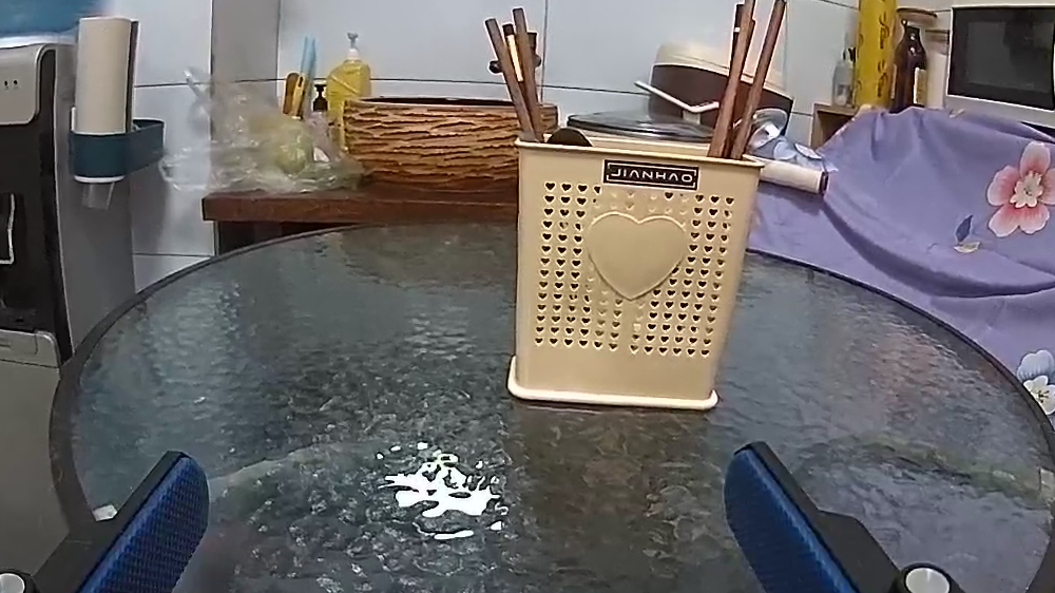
would the purple floral cloth at [964, 220] travel farther from the camera or closer to it on its way to the basket at [630, 244]? closer
Where is the basket at [630, 244] relative to the microwave at [1005, 68] in the image, left or right? left
Determine whether the purple floral cloth at [964, 220] must move left or right to become horizontally centred in the image. left
The basket at [630, 244] wider than 8 centimeters? yes
